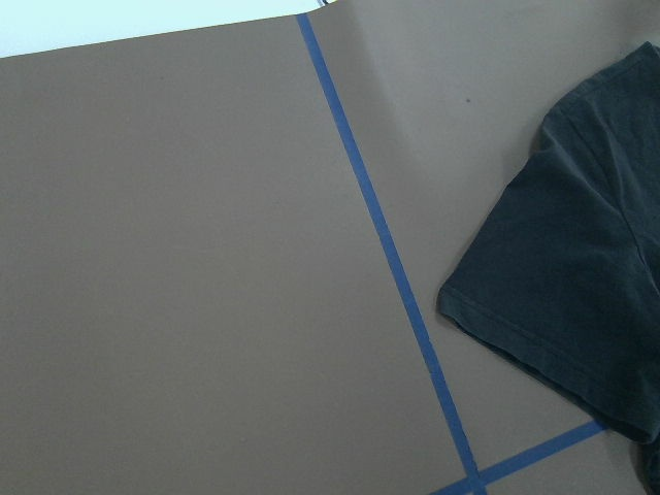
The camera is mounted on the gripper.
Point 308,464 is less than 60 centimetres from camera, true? yes
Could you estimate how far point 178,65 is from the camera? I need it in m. 0.387
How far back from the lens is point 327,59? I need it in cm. 41.3
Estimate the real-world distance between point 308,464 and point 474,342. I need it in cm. 15.0
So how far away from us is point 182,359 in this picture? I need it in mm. 323
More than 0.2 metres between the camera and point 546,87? yes
